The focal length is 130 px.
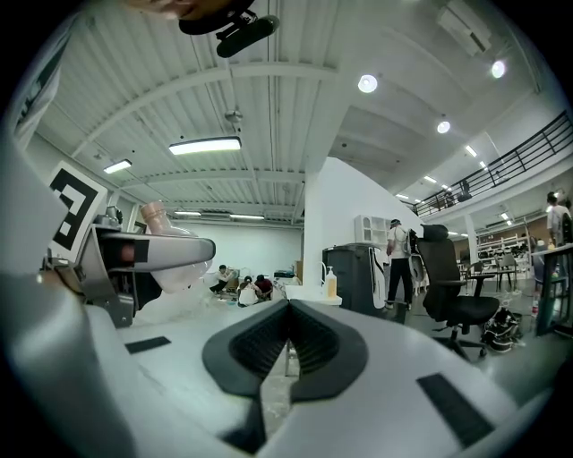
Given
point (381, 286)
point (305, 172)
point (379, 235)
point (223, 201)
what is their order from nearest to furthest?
point (381, 286)
point (305, 172)
point (379, 235)
point (223, 201)

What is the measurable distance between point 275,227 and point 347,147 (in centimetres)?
479.0

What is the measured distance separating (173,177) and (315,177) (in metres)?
3.28

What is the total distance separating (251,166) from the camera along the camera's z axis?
2.21m

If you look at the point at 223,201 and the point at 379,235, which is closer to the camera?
the point at 379,235

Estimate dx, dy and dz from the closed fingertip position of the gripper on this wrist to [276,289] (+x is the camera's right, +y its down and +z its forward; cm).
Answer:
(-21.0, 83.2, 189.1)

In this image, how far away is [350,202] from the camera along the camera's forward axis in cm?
310.0

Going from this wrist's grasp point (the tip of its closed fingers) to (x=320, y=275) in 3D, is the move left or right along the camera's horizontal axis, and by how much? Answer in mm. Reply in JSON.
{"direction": "right", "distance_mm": 434}

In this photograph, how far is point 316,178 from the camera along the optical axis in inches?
86.70

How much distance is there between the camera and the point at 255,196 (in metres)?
3.75

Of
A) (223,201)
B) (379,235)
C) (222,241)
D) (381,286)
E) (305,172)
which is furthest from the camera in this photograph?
(222,241)

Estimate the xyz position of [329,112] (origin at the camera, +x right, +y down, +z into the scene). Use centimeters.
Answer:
(43.9, -133.1, 116.9)

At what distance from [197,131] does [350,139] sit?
5634 millimetres

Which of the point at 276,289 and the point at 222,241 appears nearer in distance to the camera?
the point at 276,289

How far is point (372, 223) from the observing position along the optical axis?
2838mm

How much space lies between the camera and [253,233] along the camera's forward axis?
5.07 metres

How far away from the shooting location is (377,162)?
5.72 metres

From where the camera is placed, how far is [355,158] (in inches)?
228.22

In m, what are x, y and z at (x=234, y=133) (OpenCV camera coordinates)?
(-0.840, -1.482, 1.675)

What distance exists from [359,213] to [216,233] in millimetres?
4985

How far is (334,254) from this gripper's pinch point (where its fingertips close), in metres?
1.73

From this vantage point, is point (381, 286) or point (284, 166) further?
point (284, 166)

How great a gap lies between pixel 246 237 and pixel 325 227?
3267 mm

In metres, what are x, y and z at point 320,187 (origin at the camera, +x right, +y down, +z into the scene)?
(0.522, -0.764, 2.195)

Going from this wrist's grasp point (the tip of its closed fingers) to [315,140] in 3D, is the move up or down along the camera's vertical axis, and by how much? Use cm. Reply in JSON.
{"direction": "up", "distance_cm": 136.1}

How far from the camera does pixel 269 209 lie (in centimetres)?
421.4

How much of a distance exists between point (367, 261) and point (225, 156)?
285.2 centimetres
